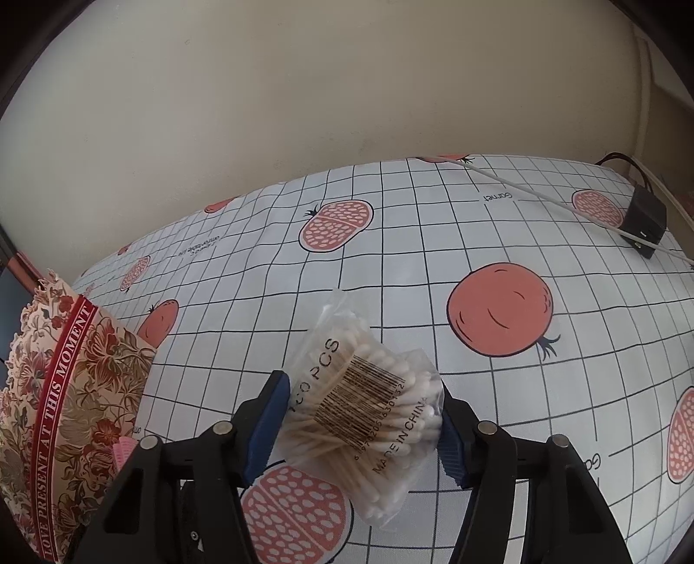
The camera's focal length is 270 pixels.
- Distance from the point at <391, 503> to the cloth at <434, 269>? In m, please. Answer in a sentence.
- A string stretched from the cloth at <434, 269> to the point at <391, 503> would measure 0.13 metres.
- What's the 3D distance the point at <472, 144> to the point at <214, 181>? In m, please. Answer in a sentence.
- The distance of the point at <472, 144> from the point at <214, 181> is about 0.39 metres.
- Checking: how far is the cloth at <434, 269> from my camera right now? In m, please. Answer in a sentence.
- The range from the camera to the cloth at <434, 269> is 0.16 metres.
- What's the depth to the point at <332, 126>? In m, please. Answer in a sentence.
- Relative to the camera, the point at <332, 126> sits at a depth of 0.29 metres.
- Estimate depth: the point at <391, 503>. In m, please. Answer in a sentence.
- The z-distance from the camera to the point at <391, 503> is 0.08 metres.
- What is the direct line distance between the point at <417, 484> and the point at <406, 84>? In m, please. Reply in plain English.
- Straight-line distance, the point at <417, 484> to the point at <406, 84>: 0.37 metres.
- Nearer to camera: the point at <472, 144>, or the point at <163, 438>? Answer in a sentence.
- The point at <472, 144> and the point at <163, 438> differ in depth, and the closer of them is the point at <163, 438>.
